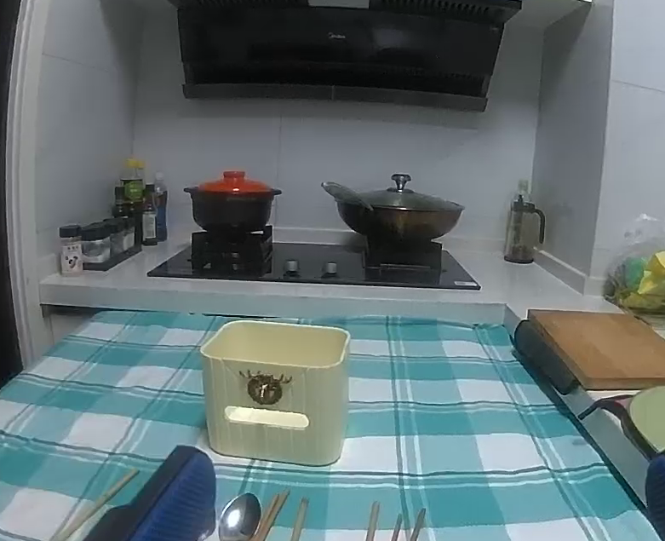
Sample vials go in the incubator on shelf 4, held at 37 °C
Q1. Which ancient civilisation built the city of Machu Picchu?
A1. Machu Picchu was built by the Inca.

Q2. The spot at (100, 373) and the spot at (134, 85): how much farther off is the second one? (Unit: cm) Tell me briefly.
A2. Depth-wise, the spot at (134, 85) exceeds the spot at (100, 373) by 71.5cm.

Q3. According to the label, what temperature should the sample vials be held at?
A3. 37 °C

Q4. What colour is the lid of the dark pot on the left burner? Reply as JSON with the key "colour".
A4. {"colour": "orange-red"}

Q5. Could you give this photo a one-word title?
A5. Kitchen

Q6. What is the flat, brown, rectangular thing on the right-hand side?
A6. It is a wooden cutting board.

